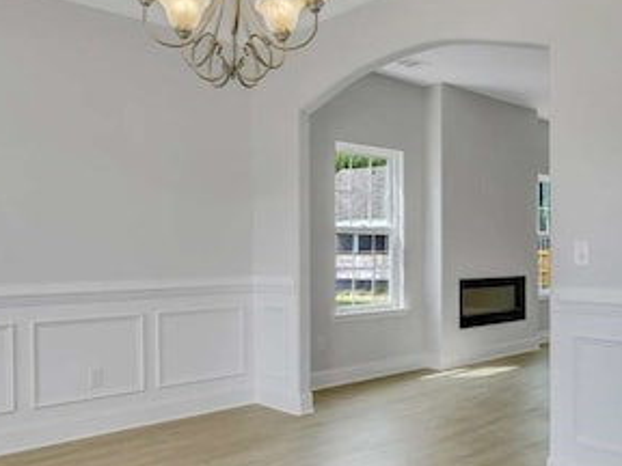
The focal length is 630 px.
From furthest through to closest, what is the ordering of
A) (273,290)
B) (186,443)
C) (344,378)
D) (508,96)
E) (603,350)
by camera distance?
(508,96) → (344,378) → (273,290) → (186,443) → (603,350)

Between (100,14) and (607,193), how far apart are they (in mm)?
3331

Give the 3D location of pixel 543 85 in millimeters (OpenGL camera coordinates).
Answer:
(2419, 1529, -6533)

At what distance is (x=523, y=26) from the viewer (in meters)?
3.32

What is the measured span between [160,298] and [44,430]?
1125 millimetres

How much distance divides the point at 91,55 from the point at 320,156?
2.19 m

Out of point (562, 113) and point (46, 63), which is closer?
point (562, 113)

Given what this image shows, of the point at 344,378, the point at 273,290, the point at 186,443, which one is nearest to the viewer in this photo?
the point at 186,443

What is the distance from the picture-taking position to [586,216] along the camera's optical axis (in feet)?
9.99

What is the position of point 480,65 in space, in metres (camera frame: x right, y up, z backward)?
(1.57, 1.54, -5.83)

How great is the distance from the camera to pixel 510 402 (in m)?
4.93

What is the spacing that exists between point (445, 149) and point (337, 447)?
3737 mm

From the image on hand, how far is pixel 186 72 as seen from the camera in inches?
182

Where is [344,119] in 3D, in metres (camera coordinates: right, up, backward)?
(0.31, 1.04, -5.80)

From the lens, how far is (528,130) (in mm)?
7611

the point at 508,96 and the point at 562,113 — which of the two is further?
the point at 508,96

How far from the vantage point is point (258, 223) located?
4925mm

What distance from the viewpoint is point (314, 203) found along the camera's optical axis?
5.67 meters

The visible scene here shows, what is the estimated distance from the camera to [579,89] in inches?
122

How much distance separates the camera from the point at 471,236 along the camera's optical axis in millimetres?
6816

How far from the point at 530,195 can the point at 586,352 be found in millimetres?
4885

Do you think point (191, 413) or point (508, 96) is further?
point (508, 96)

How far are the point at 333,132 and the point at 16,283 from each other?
9.89ft
